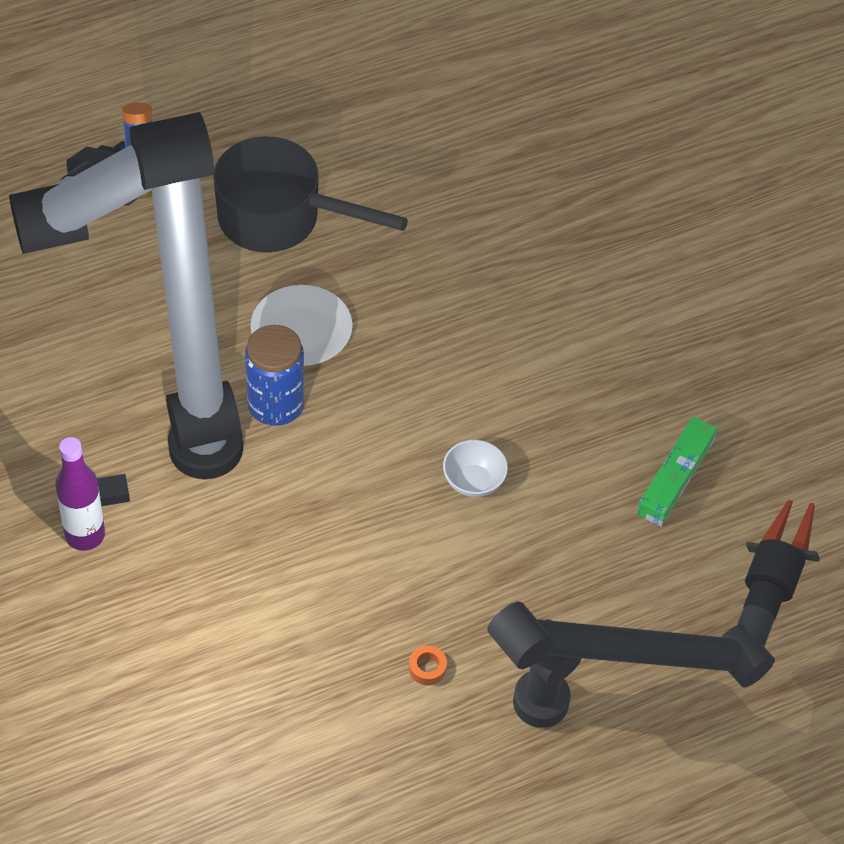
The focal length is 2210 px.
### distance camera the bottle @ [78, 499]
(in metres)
3.15 m

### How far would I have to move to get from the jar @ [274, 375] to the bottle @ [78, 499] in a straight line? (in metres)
0.35 m

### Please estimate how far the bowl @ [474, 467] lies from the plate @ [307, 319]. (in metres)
0.38 m

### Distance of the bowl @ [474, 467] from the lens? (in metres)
3.36 m

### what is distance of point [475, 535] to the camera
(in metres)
3.30 m

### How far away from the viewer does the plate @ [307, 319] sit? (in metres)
3.52 m

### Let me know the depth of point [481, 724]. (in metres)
3.12 m

